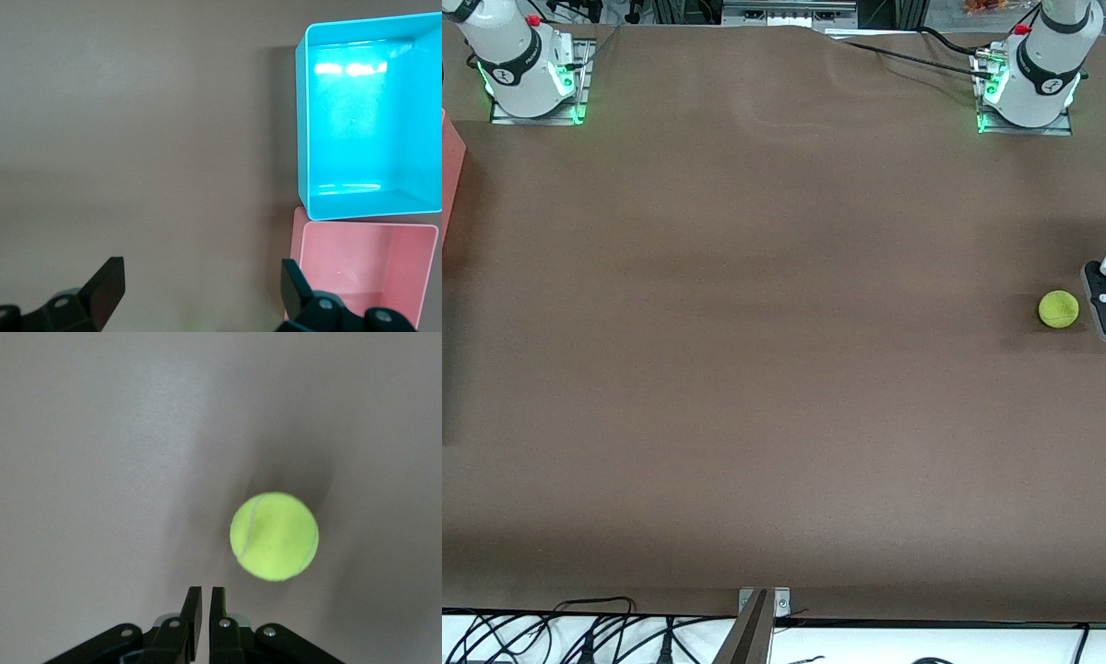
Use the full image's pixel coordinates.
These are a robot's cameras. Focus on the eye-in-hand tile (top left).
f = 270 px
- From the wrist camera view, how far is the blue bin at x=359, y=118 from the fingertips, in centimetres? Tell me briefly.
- The distance separating the blue bin at x=359, y=118 from the fingertips is 44.1 centimetres.
